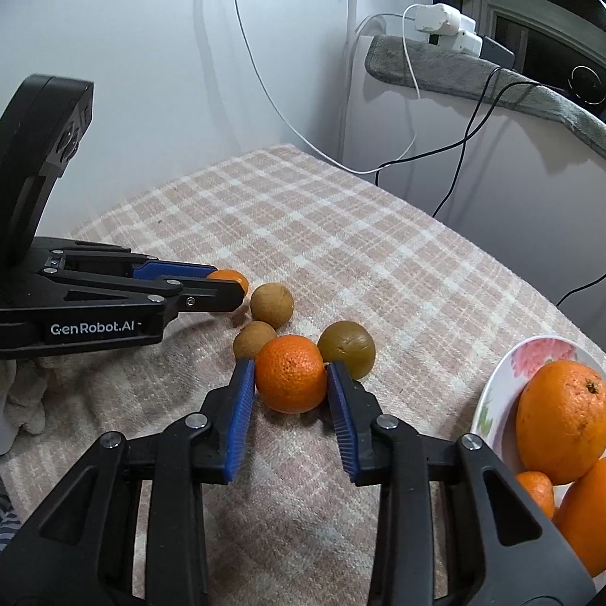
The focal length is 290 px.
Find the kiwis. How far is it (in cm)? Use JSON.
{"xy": [346, 348], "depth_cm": 14.1}
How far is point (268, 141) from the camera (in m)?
0.387
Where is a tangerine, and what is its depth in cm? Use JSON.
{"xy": [291, 380], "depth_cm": 12.2}
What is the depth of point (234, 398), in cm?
9.1
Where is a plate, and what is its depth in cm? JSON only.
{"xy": [501, 373], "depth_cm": 12.0}
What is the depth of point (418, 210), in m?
0.272
